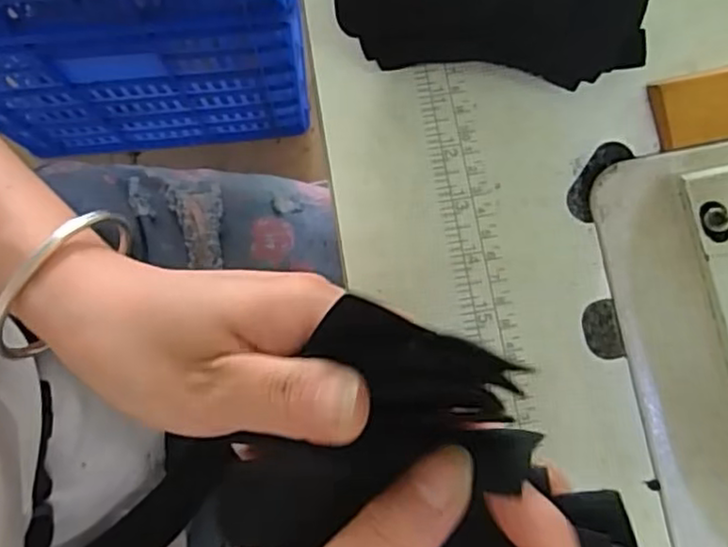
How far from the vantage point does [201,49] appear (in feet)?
2.479

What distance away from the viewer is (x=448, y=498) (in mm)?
185

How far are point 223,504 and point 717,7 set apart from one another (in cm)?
31.1

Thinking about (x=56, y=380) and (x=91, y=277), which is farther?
(x=56, y=380)

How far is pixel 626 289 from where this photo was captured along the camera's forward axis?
0.960 ft

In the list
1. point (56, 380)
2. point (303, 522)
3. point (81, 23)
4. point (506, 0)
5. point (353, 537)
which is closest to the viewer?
point (353, 537)

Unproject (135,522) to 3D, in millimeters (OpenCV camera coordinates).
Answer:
(-118, 126, 353)

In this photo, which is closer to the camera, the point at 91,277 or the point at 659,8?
the point at 91,277

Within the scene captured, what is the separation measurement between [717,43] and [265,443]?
276 mm

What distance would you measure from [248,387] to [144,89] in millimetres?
770

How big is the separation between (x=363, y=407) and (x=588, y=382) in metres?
0.154

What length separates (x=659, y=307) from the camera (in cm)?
29.0

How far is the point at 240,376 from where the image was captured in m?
0.191

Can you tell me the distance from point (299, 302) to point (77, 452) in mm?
215

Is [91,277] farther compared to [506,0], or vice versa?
[506,0]

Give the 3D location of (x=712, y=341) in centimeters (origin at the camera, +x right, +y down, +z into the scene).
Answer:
(14.8, 2.8, 28.6)

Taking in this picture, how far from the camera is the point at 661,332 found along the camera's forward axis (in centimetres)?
28.9

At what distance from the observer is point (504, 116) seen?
0.995 ft

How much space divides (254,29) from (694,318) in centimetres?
57.9

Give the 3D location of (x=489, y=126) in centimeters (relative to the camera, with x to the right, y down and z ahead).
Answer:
(5.9, -6.9, 30.3)

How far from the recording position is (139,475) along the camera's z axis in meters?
0.387

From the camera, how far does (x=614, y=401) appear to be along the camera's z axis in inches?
11.44

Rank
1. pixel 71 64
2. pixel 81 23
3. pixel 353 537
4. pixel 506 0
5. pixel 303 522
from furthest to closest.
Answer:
1. pixel 71 64
2. pixel 81 23
3. pixel 506 0
4. pixel 303 522
5. pixel 353 537
